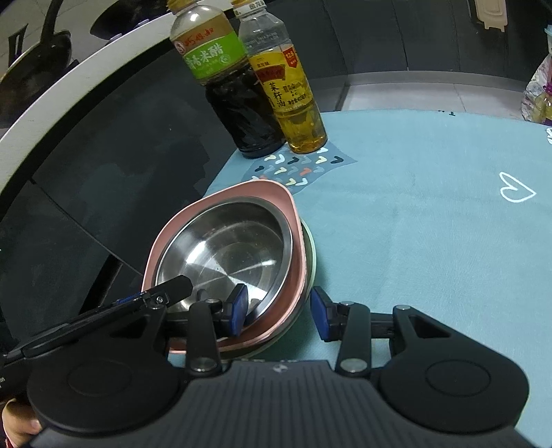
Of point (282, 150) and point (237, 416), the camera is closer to point (237, 416).
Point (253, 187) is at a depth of 19.8 cm.
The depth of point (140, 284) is 39.6 cm.
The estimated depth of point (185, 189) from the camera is 47.7 cm.
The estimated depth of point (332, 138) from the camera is 32.7 cm.
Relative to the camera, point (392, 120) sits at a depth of 30.3 cm.
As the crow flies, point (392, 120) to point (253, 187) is 23.4 cm.
